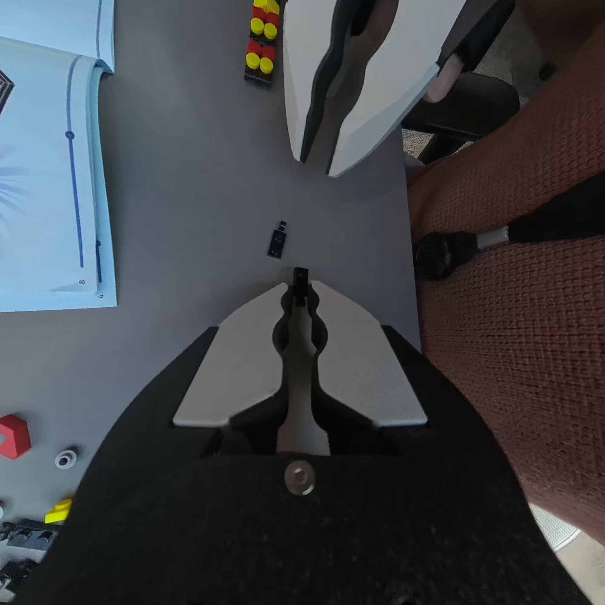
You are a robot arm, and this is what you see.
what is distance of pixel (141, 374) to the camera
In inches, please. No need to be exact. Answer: Roughly 5 inches
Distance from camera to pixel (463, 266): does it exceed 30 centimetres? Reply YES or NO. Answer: NO
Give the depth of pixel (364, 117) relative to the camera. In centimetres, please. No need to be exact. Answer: Roughly 11 centimetres
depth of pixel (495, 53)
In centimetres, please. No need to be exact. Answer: Roughly 130 centimetres
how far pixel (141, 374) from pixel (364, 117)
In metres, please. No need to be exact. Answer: Roughly 0.16 metres
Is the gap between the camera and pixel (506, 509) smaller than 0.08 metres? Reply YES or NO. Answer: YES
